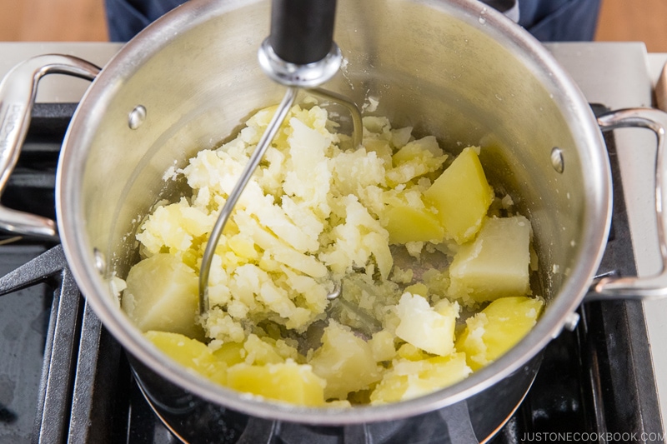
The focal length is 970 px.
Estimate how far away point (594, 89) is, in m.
0.547
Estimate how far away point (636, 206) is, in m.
0.512
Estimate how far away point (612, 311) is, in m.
0.471
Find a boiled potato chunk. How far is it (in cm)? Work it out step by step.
Position in the image: (419, 377)
Edge pixels: (371, 393), (465, 363)
Size in pixels = √((465 − 371)² + (393 − 363)²) = 99 px
Actual size ≈ 4.3 cm
Depth = focal length × actual size / size in pixels = 970 × 4.3 / 99 = 42.1 cm
